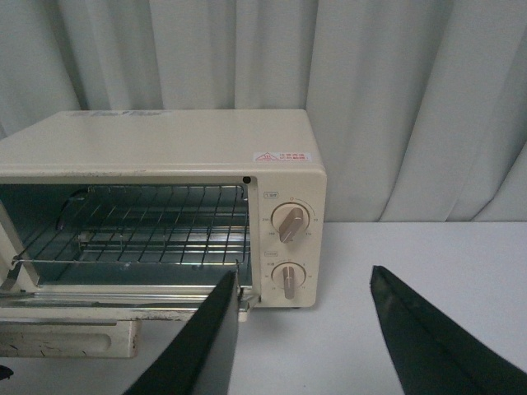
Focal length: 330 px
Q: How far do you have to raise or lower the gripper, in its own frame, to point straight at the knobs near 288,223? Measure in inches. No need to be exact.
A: Move 4 inches down.
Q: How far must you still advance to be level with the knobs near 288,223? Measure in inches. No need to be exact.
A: It's 7 inches.
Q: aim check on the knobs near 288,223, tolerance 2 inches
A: No
